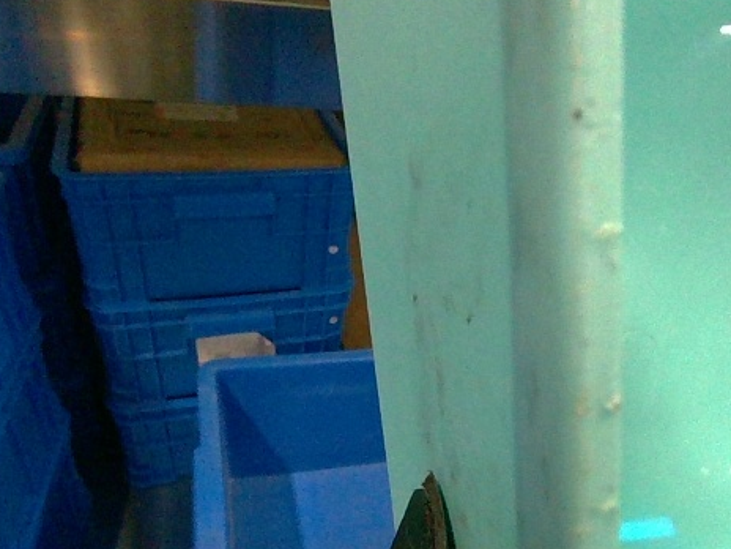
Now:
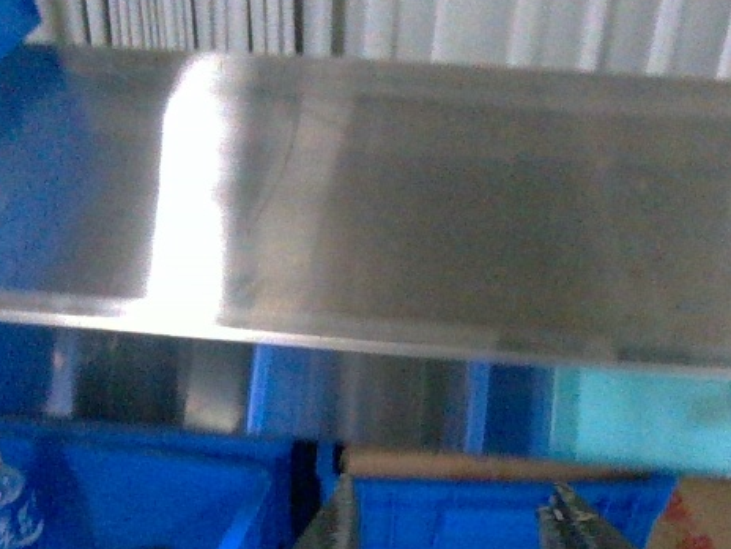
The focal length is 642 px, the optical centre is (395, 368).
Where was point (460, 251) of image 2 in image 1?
out of view
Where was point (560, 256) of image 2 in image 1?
out of view
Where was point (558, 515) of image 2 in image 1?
on the gripper
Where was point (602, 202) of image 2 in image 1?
out of view
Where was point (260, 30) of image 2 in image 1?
out of view
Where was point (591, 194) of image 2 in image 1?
out of view
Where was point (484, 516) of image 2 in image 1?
[212, 202]
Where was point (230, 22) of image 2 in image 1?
out of view
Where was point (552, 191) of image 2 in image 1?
out of view
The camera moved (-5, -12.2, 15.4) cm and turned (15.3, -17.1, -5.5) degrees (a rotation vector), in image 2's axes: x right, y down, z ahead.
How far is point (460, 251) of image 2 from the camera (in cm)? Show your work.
In image 1: out of view, so can't triangulate
Depth ≈ 41.0 cm
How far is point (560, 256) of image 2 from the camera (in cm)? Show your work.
In image 1: out of view, so can't triangulate
Depth ≈ 41.3 cm
